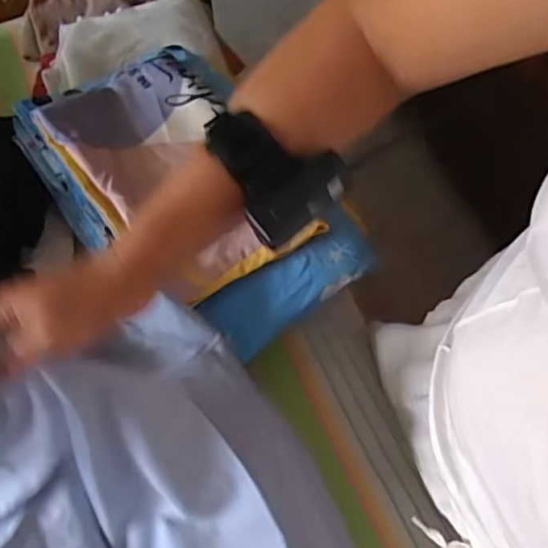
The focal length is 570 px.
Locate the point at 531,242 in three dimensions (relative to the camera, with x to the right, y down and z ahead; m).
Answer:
(0.130, -0.016, 0.302)

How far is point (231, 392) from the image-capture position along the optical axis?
0.591m

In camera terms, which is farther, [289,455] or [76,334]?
[289,455]

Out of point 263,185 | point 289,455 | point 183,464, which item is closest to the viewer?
point 263,185

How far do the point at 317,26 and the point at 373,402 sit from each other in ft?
1.756

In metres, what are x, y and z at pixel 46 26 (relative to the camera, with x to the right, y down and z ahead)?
(-0.409, -0.439, 0.997)

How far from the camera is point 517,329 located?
13.45 inches

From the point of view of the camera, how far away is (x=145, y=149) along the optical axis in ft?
2.515

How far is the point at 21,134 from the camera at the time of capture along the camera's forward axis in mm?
764

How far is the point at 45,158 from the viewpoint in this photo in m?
0.754

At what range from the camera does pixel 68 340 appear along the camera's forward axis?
35.7 centimetres

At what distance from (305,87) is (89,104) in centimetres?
48.7

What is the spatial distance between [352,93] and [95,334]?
229 mm

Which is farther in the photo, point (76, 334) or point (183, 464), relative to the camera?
point (183, 464)

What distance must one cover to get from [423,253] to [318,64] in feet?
1.396

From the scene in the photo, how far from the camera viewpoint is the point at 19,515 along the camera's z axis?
509mm

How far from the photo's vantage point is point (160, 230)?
1.188ft

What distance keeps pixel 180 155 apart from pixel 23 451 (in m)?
0.444

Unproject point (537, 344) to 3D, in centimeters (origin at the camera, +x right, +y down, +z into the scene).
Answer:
(14.3, 3.9, 32.4)

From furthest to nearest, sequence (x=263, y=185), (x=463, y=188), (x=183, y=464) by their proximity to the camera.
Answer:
(x=463, y=188) → (x=183, y=464) → (x=263, y=185)

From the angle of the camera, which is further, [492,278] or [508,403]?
[492,278]

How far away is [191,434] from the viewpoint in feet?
1.547

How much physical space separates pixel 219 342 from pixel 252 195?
0.287 metres
